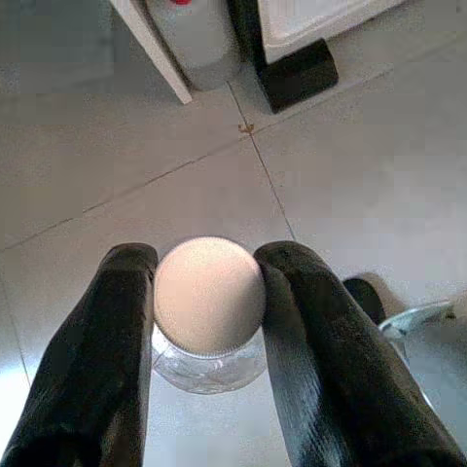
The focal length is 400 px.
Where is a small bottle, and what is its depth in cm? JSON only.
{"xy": [197, 29], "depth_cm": 52.8}
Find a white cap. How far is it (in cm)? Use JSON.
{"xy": [209, 286], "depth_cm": 8.9}
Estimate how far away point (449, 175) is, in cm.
59.1
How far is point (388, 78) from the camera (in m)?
0.620
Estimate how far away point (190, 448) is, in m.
0.673
